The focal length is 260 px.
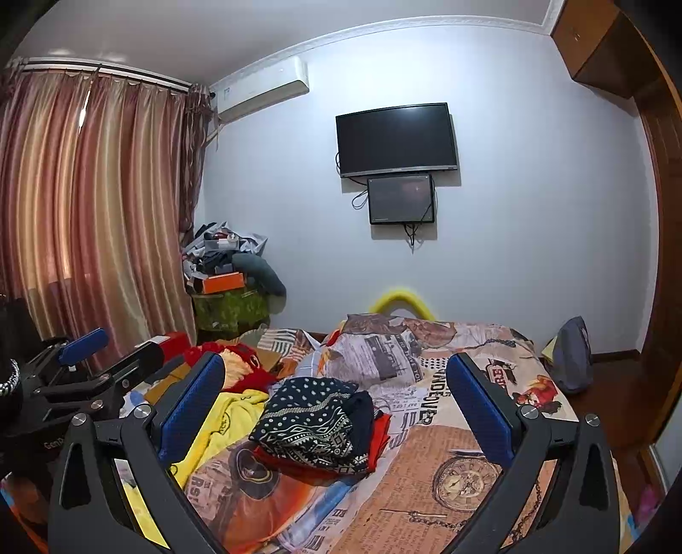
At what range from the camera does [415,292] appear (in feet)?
5.278

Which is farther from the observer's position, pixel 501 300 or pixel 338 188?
pixel 338 188

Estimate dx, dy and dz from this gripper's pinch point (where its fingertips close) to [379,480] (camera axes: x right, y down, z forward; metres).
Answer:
(0.080, 0.311, 0.231)

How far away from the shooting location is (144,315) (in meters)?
1.524

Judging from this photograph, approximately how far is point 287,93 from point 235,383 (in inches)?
76.96

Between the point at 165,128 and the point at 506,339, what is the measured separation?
261.0 cm

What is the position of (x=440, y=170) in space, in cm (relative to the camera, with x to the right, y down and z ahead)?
(63.6, -66.1, 137.8)

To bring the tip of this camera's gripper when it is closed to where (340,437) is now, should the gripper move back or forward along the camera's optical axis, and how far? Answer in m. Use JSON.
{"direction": "forward", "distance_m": 0.281}

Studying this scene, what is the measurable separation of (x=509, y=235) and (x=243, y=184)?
6.447 ft

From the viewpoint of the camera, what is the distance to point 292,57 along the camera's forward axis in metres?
1.418

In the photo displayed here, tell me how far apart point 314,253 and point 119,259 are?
139.3cm

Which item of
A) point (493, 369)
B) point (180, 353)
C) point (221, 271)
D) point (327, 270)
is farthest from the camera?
point (327, 270)

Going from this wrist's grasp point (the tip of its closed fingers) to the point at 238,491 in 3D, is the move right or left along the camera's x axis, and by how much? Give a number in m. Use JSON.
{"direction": "left", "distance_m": 0.173}

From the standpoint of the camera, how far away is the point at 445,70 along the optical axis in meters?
1.183

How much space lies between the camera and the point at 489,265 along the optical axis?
1.387 meters

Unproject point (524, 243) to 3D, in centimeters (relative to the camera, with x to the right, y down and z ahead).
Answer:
(114.5, -22.7, 126.6)

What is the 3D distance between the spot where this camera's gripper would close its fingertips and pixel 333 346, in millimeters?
684

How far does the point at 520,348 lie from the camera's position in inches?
28.10

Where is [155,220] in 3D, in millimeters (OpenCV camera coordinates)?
(-1309, -454, 1583)

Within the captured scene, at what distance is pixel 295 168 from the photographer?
1.753 m

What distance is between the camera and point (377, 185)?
1.489 m

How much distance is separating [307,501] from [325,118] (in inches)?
77.44

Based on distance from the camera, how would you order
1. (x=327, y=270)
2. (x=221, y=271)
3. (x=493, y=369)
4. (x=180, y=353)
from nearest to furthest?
(x=493, y=369)
(x=180, y=353)
(x=221, y=271)
(x=327, y=270)

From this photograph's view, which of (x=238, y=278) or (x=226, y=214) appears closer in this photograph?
(x=238, y=278)

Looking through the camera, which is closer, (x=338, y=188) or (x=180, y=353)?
(x=180, y=353)

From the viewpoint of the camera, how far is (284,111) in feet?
5.533

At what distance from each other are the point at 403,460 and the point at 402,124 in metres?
1.621
